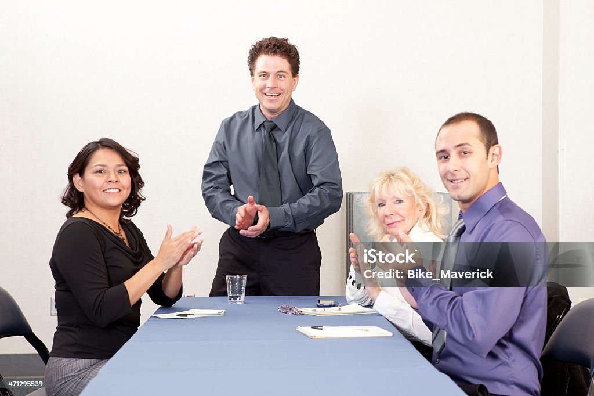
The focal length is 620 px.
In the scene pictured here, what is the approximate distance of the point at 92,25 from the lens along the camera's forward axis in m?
4.01

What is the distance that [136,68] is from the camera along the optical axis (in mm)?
4016

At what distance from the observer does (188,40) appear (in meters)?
4.02

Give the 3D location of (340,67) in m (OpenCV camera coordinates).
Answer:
(0.29, -0.85, 4.05)

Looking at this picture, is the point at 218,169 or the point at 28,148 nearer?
the point at 218,169

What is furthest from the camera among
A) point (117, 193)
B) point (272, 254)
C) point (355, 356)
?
point (272, 254)

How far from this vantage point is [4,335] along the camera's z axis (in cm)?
221

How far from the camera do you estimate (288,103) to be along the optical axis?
310cm

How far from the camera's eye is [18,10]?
398 cm

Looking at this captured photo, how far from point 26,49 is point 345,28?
2062 millimetres

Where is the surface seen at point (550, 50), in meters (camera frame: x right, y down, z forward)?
(1.66, -0.96, 4.06)

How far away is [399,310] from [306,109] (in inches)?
94.1

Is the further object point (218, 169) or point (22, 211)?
point (22, 211)

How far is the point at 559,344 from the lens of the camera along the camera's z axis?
1.83 meters

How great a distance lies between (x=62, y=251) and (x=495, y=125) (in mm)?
3008

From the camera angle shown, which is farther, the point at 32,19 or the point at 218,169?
the point at 32,19

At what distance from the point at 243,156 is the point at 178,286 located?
0.96 metres

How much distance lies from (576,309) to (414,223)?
71 centimetres

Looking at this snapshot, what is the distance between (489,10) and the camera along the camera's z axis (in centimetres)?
410

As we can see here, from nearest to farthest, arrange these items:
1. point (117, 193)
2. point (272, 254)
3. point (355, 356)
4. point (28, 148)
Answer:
1. point (355, 356)
2. point (117, 193)
3. point (272, 254)
4. point (28, 148)

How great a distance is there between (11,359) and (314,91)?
2616 millimetres

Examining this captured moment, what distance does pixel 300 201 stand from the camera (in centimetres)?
290

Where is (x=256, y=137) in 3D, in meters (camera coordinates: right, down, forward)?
(-0.20, -0.30, 3.07)
